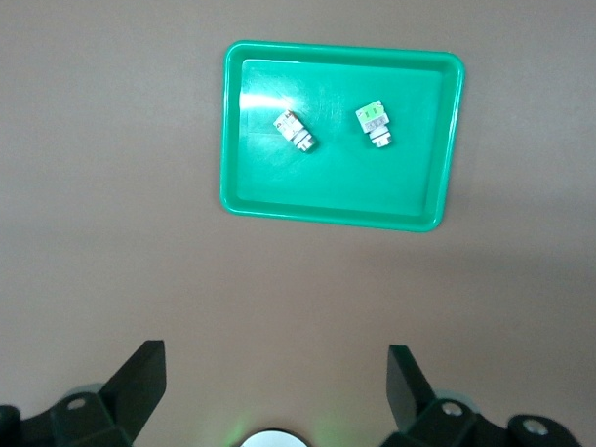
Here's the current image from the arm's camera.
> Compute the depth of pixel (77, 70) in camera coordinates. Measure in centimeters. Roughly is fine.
59 centimeters
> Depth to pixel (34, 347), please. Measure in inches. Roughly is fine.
28 inches
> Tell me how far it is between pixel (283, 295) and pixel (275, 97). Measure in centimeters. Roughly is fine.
32 centimeters
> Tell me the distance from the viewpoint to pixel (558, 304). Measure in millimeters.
593 millimeters
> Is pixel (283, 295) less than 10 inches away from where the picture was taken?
No
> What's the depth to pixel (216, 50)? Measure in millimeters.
560 millimeters
